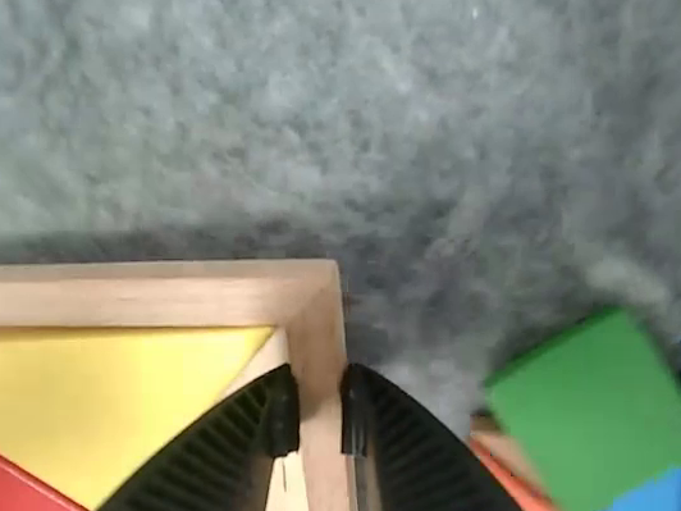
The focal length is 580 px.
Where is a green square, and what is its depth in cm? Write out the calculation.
Position in the image: (595, 407)
Edge pixels: (552, 341), (640, 486)
Size in the image = sqrt((640 - 552)**2 + (486 - 341)**2) = 170 px
Physical size ~ 3.8 cm
Distance = focal length * physical size / size in the image = 580 * 3.8 / 170 = 13.0 cm
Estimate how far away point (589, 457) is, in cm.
12.5
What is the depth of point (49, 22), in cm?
11.0
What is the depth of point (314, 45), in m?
0.11
